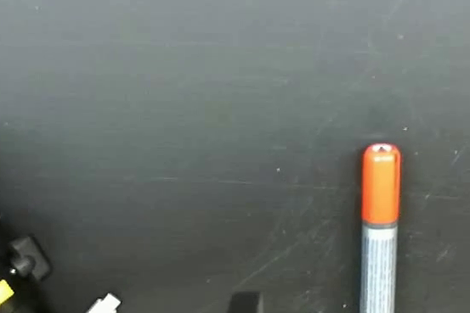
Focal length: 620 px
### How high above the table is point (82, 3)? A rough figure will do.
0 centimeters

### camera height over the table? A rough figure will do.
29 centimeters

